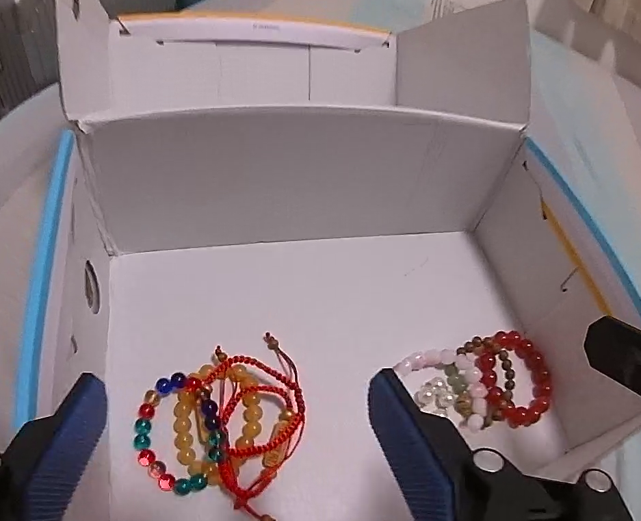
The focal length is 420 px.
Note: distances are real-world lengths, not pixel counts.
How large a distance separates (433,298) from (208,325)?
17.7 cm

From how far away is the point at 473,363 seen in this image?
0.295 meters

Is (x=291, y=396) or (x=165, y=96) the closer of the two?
(x=291, y=396)

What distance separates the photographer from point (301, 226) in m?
0.326

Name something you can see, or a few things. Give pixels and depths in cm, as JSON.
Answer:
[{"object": "box", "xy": [295, 181], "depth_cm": 29.1}, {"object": "grey hard-shell case", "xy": [4, 24], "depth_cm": 41.7}]

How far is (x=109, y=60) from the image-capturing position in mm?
377

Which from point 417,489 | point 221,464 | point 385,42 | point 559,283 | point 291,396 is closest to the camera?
point 417,489

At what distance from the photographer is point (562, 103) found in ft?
2.433

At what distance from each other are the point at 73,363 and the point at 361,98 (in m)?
0.441

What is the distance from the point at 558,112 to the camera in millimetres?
704

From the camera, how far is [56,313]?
147 mm

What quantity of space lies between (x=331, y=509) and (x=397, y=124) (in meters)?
0.248

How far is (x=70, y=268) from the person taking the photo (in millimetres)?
179

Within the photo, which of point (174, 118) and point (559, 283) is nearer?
point (174, 118)

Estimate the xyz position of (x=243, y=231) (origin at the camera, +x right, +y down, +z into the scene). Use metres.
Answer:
(-0.058, -0.022, 0.313)

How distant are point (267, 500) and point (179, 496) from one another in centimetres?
5.1

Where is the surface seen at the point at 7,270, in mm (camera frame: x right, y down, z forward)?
(-239, 6, 260)

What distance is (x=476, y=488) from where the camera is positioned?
0.070m
